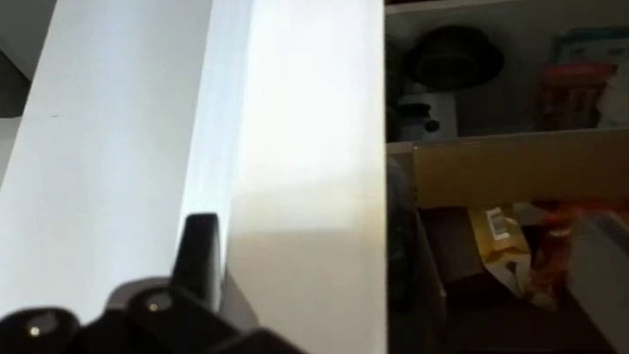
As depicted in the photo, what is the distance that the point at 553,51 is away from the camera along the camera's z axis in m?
1.255

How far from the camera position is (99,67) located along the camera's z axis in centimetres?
80.6

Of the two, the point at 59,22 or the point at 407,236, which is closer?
the point at 59,22

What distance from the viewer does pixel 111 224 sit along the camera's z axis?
2.241 feet

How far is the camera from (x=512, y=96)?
1.351 metres

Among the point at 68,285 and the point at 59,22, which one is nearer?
the point at 68,285

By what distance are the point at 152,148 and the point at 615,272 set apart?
2.078ft

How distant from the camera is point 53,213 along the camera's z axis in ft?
2.311

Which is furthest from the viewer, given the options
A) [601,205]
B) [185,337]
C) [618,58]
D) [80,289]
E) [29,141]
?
[618,58]

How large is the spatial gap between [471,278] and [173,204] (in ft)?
1.416

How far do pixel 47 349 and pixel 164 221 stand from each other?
1.925ft

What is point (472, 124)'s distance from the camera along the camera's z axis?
54.56 inches

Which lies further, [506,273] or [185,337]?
[506,273]

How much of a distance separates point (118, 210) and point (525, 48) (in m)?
0.865

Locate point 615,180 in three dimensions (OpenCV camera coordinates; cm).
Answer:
(38.8, 0.4, 87.0)

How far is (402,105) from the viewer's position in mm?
1326

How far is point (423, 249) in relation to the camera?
0.909 m

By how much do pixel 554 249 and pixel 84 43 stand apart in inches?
26.78

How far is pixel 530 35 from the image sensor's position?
48.12 inches

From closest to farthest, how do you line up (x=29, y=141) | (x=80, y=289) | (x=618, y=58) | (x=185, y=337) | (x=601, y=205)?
(x=185, y=337) < (x=80, y=289) < (x=29, y=141) < (x=601, y=205) < (x=618, y=58)

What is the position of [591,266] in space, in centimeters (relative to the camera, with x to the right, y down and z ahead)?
(6.4, 2.1, 15.6)

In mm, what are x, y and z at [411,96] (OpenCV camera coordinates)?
(192, -161, 1322)

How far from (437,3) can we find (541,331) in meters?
0.591
